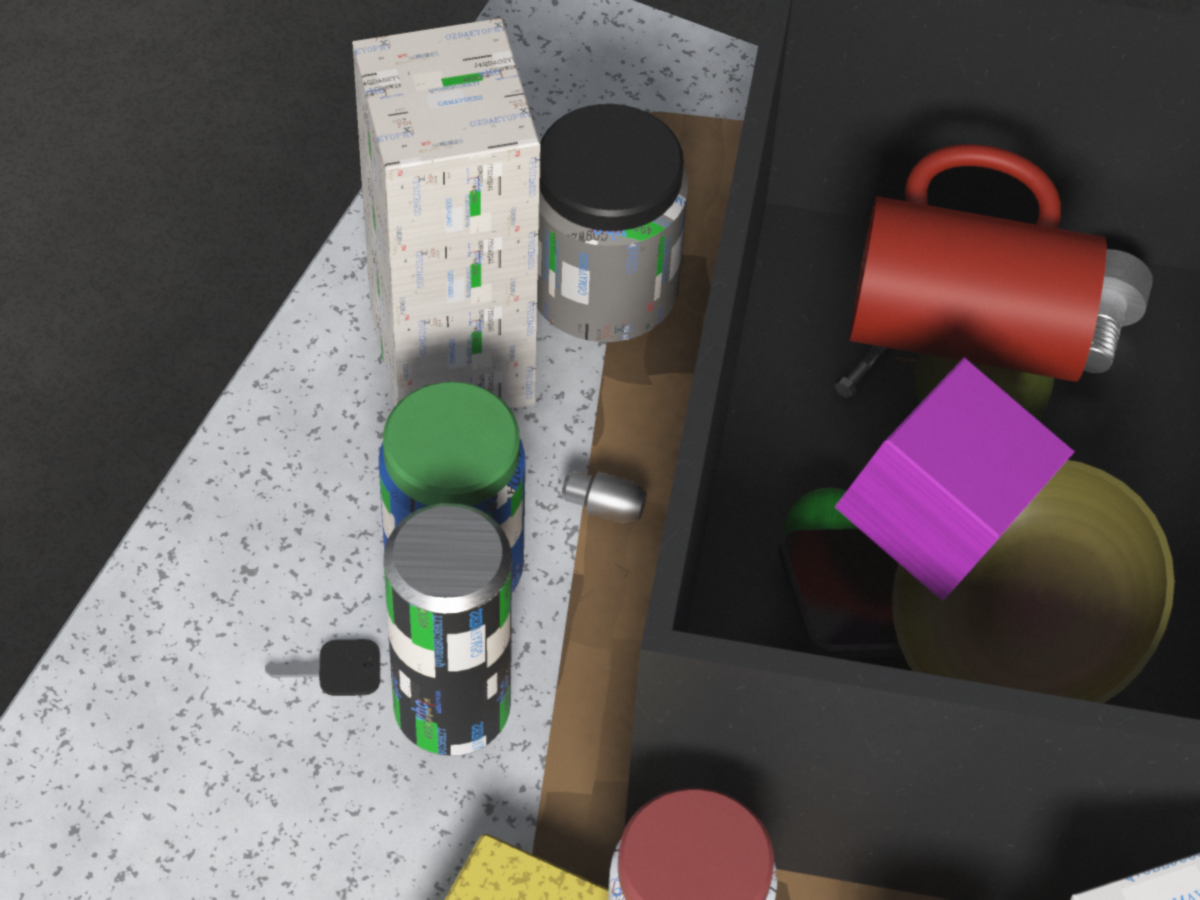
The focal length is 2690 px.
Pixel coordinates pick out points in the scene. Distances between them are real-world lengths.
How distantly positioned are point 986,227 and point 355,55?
291 mm

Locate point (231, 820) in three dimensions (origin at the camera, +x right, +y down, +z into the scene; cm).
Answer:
(-16.2, 16.3, 118.3)

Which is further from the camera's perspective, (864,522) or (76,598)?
(76,598)

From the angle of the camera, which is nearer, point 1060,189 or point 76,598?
point 1060,189

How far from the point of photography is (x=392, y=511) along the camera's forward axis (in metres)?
1.18

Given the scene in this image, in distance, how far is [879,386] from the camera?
4.331ft

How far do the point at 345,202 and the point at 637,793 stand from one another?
3.872 feet

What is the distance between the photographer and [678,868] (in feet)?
3.41

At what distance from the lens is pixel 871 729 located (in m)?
1.06

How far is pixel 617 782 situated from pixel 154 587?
0.24m

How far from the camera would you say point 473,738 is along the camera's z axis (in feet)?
3.90

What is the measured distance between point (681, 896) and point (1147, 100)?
47.3 cm

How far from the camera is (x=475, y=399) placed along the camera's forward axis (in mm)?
1180

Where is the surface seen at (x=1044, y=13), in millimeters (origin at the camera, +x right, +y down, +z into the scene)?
(205, -201, 1238)

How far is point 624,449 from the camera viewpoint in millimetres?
1298

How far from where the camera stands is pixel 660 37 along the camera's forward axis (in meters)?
1.45

